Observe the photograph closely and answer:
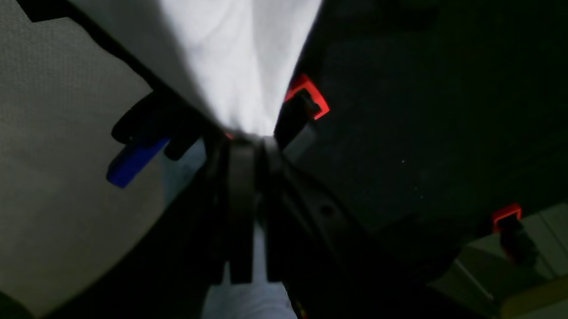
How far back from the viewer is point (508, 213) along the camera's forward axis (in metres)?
0.373

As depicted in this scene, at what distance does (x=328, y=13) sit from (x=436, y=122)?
0.428 feet

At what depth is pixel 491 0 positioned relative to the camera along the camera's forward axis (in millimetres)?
192

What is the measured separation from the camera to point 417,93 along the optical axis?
22.7cm

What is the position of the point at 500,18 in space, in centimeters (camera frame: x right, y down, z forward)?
(12.2, -8.0, 20.2)

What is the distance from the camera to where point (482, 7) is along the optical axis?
0.633ft

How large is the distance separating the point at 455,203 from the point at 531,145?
0.084m

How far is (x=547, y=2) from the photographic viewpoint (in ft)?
0.669

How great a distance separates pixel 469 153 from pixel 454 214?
102 mm

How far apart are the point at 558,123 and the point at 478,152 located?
2.68 inches

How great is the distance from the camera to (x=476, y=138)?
0.282m

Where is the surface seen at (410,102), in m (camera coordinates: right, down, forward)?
(0.082, -0.038, 0.231)

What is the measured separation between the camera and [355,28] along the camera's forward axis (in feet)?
0.580

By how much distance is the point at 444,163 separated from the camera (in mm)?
296

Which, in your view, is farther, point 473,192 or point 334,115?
point 473,192

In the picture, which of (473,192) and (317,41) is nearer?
(317,41)

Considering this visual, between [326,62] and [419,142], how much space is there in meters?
0.117

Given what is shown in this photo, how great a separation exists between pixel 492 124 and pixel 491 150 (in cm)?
3.5

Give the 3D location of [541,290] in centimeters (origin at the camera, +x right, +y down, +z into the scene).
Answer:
(75.6, 38.9, 106.6)

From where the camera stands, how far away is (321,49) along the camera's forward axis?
0.592 ft
